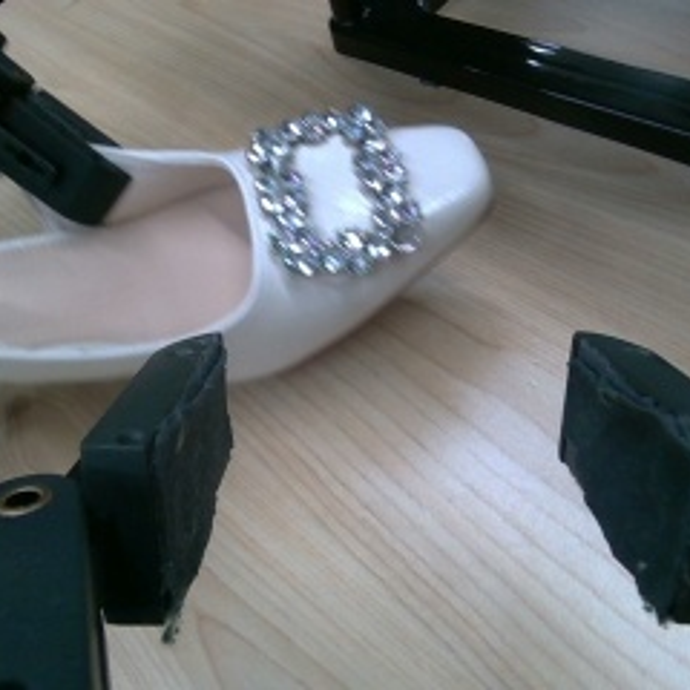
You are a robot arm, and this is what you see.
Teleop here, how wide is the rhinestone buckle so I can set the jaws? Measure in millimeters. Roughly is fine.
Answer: 43 millimetres
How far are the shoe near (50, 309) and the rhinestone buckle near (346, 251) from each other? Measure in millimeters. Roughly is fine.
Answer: Estimated: 93 millimetres.
